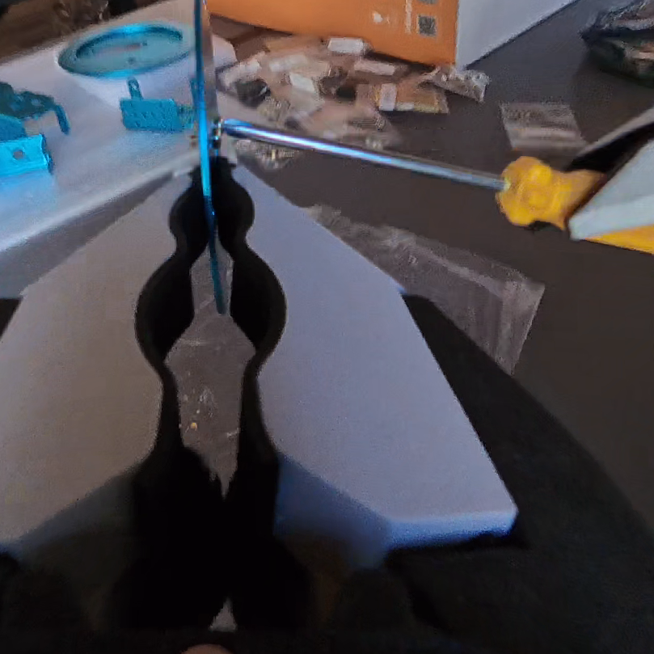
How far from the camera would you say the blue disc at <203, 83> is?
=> 138mm.
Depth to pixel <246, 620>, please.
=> 211mm.
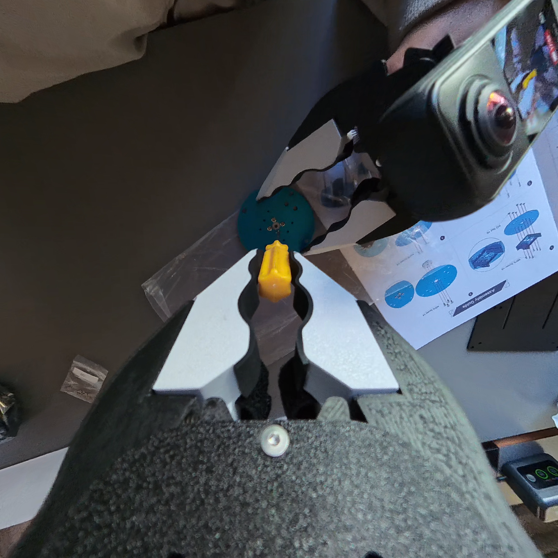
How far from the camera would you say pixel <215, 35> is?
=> 198mm.
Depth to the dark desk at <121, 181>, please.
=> 227mm.
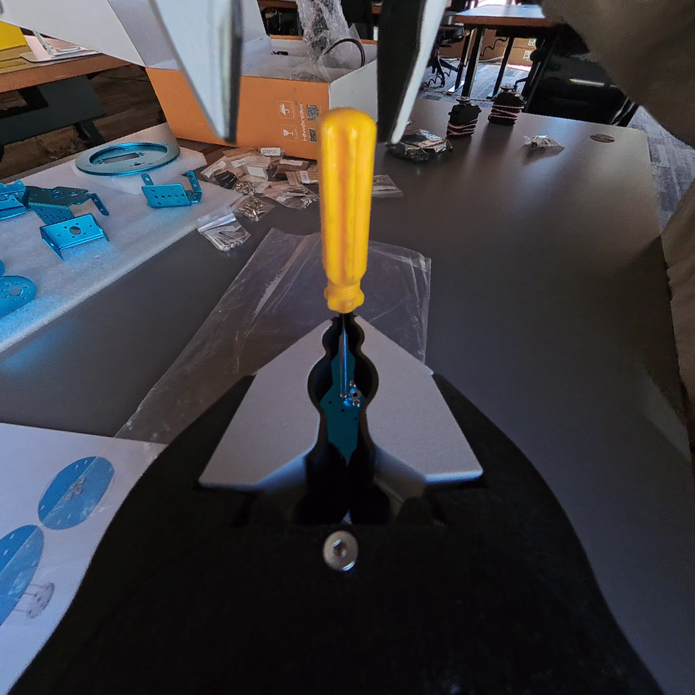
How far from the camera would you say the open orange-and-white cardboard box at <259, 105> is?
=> 390mm.
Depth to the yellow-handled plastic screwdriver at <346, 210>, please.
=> 90mm.
